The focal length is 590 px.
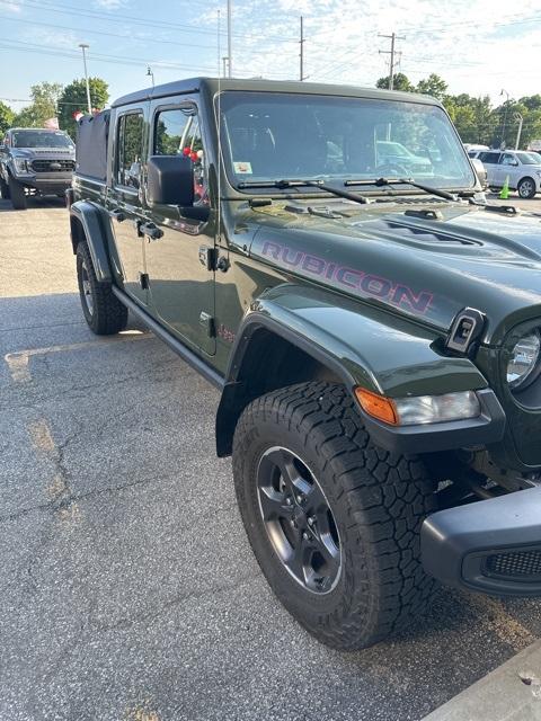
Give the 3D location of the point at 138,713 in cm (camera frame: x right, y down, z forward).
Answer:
(-41, 109, 183)

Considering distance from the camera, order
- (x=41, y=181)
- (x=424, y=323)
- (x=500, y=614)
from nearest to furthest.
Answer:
(x=424, y=323) < (x=500, y=614) < (x=41, y=181)

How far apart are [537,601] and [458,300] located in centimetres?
134

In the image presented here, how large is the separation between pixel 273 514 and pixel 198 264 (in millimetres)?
1390

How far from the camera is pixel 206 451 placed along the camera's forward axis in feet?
11.3

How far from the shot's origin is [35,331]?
5.64 meters

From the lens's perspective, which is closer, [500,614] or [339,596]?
[339,596]

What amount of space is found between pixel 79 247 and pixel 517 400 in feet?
15.2

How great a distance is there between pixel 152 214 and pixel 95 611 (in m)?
2.26

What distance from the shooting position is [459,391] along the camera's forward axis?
5.09 feet

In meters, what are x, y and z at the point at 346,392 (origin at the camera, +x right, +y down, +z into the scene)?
(0.25, 0.10, 1.94)

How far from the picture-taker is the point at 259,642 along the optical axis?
2100 mm

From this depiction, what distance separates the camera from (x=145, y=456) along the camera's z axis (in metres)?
3.38

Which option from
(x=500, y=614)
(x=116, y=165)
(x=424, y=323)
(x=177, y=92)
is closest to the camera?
(x=424, y=323)

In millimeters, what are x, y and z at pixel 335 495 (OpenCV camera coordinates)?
(192, 399, 1756)

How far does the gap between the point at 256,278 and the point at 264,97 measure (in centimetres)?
104

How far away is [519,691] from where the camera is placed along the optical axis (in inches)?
72.2

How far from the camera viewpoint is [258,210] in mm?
2713

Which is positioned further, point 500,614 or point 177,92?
point 177,92

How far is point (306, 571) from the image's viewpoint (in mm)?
2133

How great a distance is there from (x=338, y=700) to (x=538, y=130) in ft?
291

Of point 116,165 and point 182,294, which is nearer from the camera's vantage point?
point 182,294

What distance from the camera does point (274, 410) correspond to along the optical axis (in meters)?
2.00
